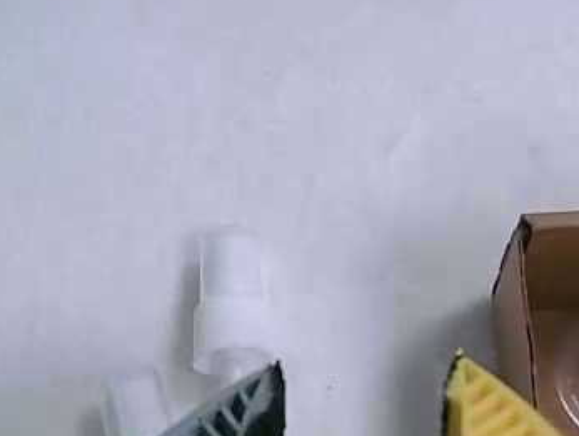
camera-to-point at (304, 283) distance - 23.2 centimetres.
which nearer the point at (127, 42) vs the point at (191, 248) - The point at (191, 248).
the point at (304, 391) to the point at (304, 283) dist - 3.4 centimetres.
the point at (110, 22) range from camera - 28.1 centimetres.
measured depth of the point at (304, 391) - 21.8 centimetres.
